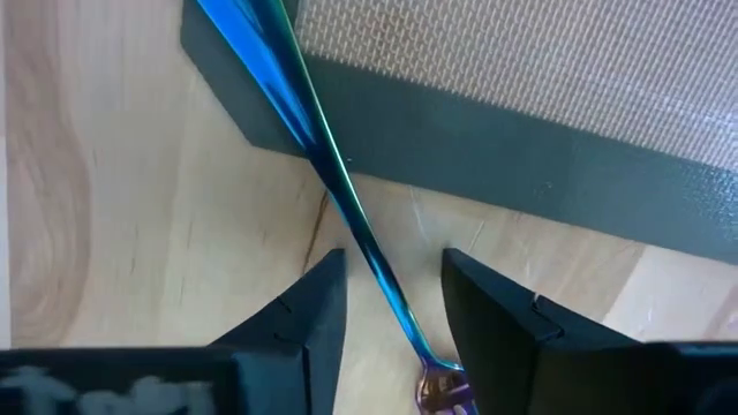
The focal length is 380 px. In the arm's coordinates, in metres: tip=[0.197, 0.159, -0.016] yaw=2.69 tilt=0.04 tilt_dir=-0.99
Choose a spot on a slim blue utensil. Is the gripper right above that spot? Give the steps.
Slim blue utensil: at (347, 208)
Going straight down, the gripper lands at: (403, 269)
Offset right in the image: about -0.016 m
Offset up in the image: about 0.021 m
Image right, in the arm's axes = (cos(yaw), sin(yaw)) = (cos(2.69), sin(2.69)) = (-0.900, 0.436)
Image up, in the arm's axes = (-sin(yaw), cos(yaw)) = (-0.436, -0.900)
Move = offset right * image right + offset up * image up = -0.016 * (-0.900, 0.436) + 0.021 * (-0.436, -0.900) = (0.005, -0.026) m
Goal = tip + move = (0.197, 0.159) + (0.005, -0.026) = (0.202, 0.133) m
Length of the move = sqrt(0.005^2 + (-0.026)^2) = 0.026 m
Lined up (within 0.02 m)? 0.026 >= 0.02, so no
